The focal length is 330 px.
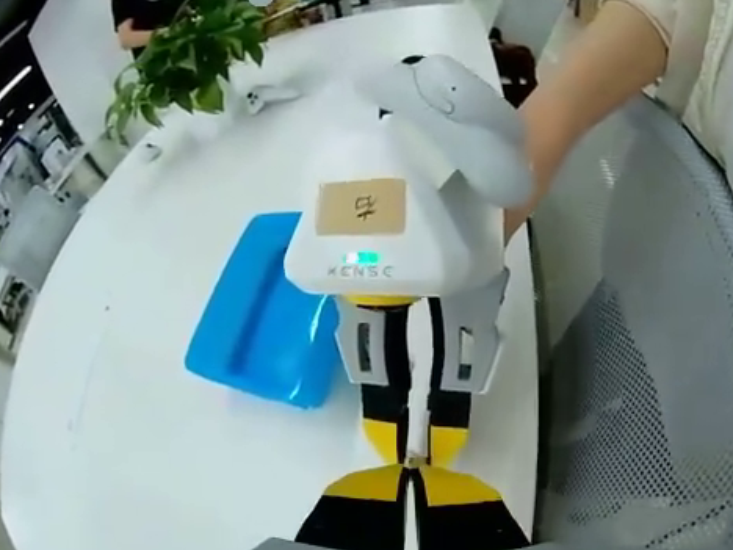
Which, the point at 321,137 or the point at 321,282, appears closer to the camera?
the point at 321,282

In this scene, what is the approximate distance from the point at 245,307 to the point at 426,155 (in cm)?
26.9

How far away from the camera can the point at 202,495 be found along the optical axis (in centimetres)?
22.4

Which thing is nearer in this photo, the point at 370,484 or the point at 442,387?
the point at 370,484

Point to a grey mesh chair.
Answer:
[647,412]

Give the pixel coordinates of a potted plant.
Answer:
(184, 61)

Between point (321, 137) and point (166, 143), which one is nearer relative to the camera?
point (321, 137)

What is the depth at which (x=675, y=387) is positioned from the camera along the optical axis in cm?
12.6

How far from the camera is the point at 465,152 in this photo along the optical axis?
7.0 cm

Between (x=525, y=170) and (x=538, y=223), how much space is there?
280 mm

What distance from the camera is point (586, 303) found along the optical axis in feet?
0.75

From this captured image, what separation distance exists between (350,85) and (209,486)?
69.4 cm

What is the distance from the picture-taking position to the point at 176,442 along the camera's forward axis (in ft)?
0.85

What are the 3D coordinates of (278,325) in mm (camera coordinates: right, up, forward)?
(-84, -45, 301)

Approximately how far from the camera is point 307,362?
225 millimetres

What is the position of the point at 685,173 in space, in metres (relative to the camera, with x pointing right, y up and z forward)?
(0.216, 0.081, 0.142)

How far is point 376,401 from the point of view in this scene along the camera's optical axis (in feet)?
0.56

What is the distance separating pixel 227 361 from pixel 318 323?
11.2 cm

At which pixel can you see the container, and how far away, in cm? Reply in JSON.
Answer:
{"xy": [257, 309], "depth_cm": 31.5}

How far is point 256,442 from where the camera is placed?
244 mm
